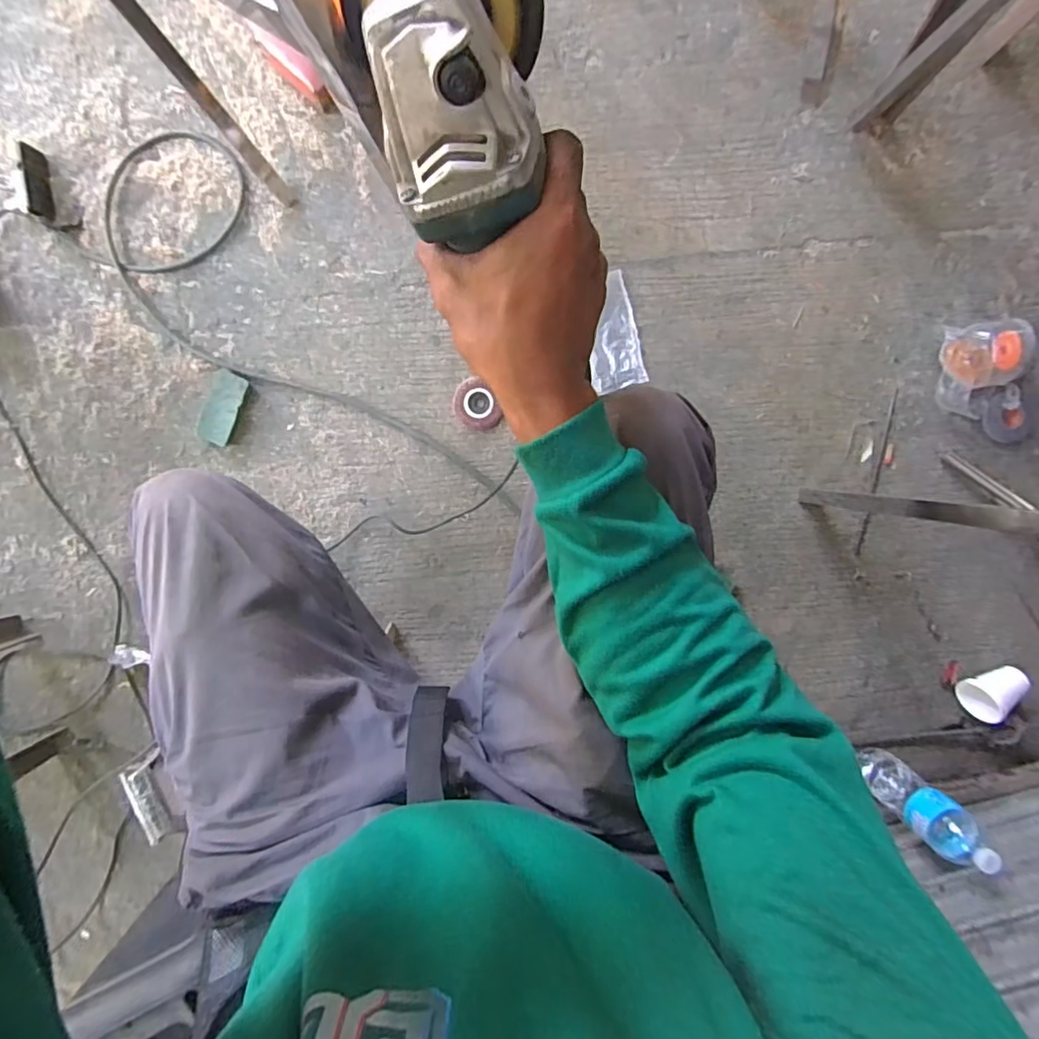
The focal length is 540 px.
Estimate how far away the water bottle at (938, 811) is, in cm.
88.8
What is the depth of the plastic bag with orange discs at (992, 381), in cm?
90.6
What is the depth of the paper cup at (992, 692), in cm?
96.8
